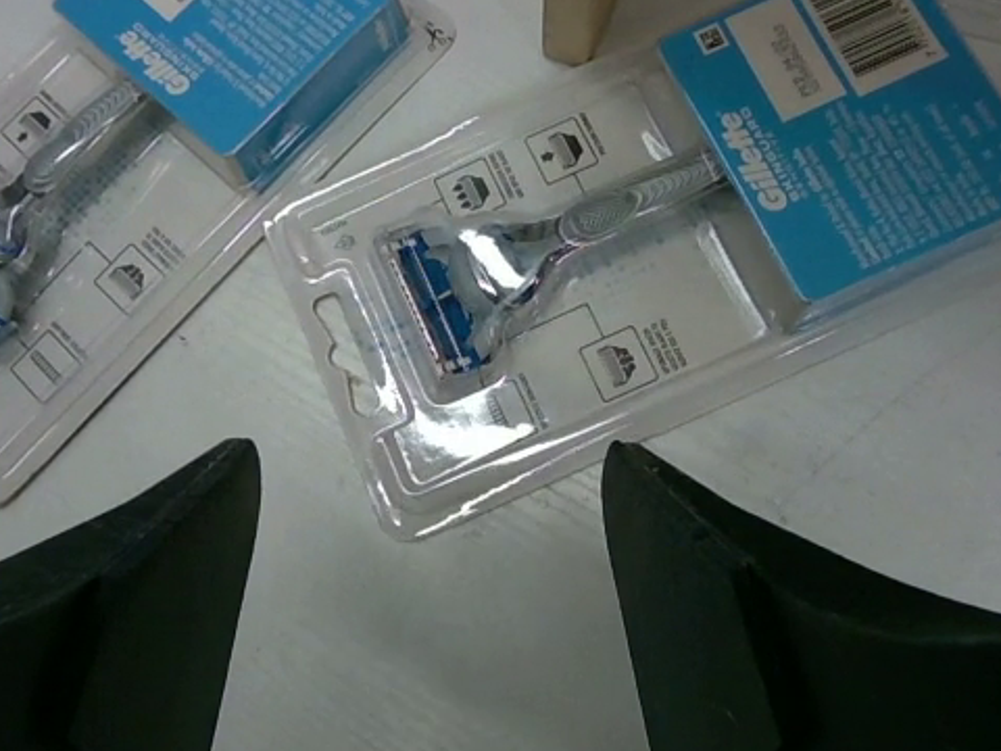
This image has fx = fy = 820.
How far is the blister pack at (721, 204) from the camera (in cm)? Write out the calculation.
Physical size ≈ 18.6 cm
Opposite edges: (326, 382), (989, 85)
Apparent size = √((989 − 326)² + (382 − 85)²) = 726 px
Depth = focal length × physical size / apparent size = 820 × 18.6 / 726 = 21.0 cm
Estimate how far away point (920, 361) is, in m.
0.211
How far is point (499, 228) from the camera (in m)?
0.223
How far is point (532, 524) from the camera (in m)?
0.213
